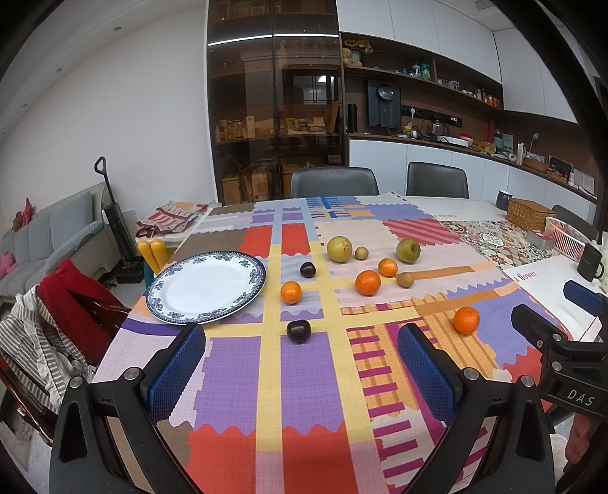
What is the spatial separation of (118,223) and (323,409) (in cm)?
202.9

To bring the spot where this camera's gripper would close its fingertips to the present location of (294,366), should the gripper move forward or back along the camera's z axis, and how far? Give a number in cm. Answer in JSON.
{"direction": "forward", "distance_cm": 11.5}

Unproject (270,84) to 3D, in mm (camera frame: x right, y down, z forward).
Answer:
(-188, -1064, 1136)

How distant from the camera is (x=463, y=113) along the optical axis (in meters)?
1.443

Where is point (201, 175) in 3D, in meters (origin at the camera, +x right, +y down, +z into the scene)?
(-0.765, -0.633, 1.593)

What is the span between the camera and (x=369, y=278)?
0.338 metres

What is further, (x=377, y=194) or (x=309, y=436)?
(x=377, y=194)

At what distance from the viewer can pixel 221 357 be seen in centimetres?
25.5

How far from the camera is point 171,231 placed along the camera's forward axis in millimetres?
1271

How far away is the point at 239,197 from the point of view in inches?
58.85

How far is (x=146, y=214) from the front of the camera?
1.672m

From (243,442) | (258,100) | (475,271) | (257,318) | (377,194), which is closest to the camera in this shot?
(243,442)

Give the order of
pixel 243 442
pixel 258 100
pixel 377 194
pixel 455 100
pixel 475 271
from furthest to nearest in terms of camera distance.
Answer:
pixel 455 100 > pixel 258 100 > pixel 377 194 > pixel 475 271 > pixel 243 442

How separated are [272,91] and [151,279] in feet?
4.781

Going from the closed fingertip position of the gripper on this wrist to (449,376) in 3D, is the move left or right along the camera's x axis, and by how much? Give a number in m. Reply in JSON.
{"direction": "right", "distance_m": 0.052}

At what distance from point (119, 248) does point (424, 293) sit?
2198 millimetres

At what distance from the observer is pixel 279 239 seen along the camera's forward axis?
0.536 meters

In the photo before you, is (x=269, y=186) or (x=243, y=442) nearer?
(x=243, y=442)

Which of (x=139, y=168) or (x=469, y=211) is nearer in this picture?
(x=469, y=211)

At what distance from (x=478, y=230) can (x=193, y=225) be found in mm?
1445

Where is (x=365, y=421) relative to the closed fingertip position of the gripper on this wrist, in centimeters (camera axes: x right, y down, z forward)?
(6.2, 12.3, 4.9)

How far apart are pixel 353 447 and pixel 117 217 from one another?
2065 millimetres

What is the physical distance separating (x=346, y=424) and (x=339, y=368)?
0.227ft

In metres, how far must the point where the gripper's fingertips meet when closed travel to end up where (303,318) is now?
0.189

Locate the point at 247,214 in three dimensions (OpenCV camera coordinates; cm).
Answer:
(-17.1, -13.9, 71.6)

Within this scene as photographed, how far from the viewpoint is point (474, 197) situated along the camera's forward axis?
1.412m

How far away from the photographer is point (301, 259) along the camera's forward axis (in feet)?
1.495
